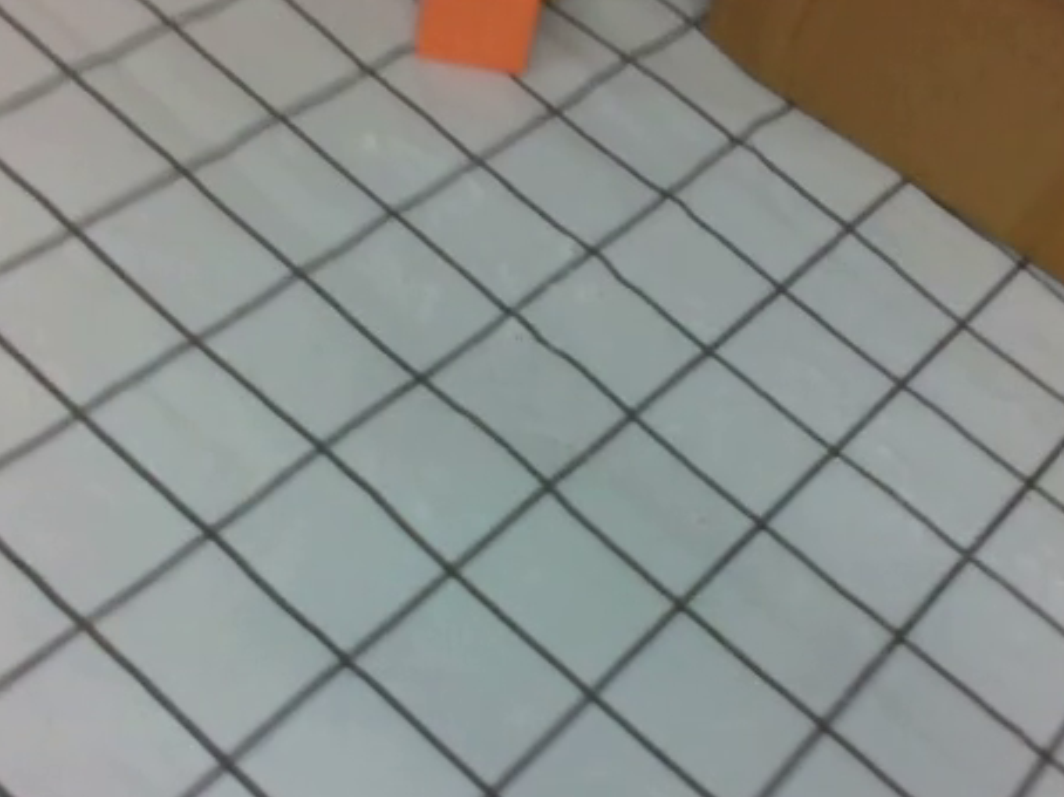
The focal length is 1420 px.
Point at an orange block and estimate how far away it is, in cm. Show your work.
Pixel: (476, 19)
Endpoints: (415, 28), (535, 28)
Size in the image = 535 - 415 = 120 px
Physical size ≈ 3.9 cm
Depth = focal length * physical size / size in the image = 1420 * 3.9 / 120 = 46.1 cm
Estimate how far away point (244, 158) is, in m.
0.429
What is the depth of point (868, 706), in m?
0.379
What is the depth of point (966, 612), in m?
0.404
